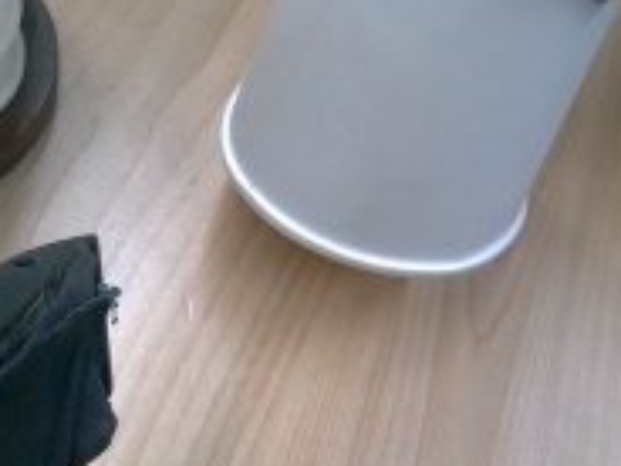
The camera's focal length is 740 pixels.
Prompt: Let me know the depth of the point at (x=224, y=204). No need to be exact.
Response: 22 cm.

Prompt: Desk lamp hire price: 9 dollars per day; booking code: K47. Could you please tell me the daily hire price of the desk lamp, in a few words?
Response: 9 dollars per day

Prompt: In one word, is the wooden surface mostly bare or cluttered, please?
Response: Bare

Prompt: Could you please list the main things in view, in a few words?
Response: Silver rounded object, black item, dark-rimmed round object, wooden surface

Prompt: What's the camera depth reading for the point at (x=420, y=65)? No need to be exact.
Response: 15 cm.

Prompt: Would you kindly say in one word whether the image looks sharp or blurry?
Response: Blurry

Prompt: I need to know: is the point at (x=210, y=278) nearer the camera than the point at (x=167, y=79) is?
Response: Yes.

